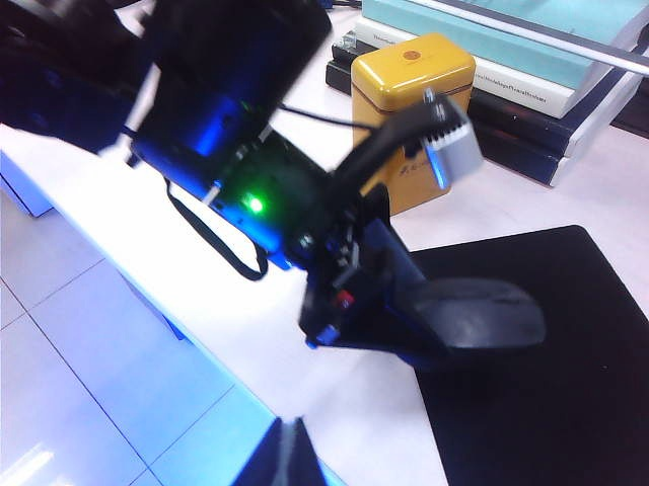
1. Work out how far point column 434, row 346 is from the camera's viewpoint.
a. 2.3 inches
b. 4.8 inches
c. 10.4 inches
c
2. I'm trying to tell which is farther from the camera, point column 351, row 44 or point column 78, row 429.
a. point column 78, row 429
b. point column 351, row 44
a
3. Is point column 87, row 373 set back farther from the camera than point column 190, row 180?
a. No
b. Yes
b
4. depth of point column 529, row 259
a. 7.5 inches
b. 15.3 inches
b
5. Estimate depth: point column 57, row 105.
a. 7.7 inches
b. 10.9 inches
a
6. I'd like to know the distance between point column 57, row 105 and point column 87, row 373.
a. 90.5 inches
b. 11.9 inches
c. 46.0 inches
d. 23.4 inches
c
